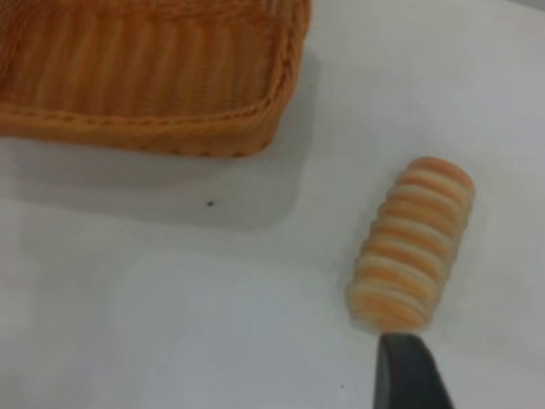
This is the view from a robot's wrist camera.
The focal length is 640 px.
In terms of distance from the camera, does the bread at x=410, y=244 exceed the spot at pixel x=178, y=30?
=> nope
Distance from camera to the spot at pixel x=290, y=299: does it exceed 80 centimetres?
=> nope
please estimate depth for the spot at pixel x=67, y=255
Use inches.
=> 19.9
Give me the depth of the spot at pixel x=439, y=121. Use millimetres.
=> 576
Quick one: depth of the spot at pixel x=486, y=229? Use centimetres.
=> 51.9
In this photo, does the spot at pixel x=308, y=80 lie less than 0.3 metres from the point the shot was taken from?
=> nope
